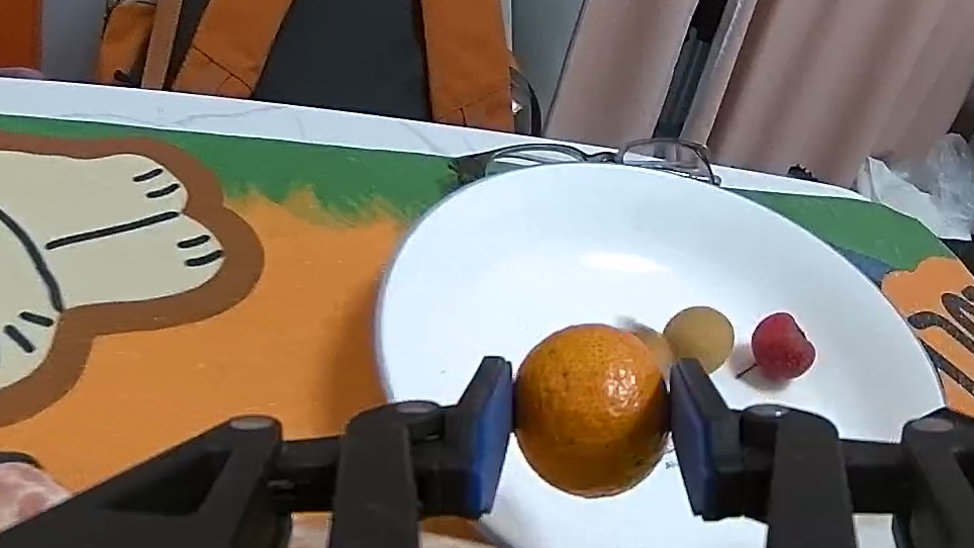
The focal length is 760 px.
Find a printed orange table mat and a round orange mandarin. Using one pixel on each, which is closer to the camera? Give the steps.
Printed orange table mat: pixel (299, 292), depth ≈ 27.3 cm
Round orange mandarin: pixel (592, 411), depth ≈ 13.1 cm
Depths: 13.1 < 27.3
Answer: round orange mandarin
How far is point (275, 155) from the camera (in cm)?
33.5
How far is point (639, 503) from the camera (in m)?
0.230
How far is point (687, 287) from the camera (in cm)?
31.4
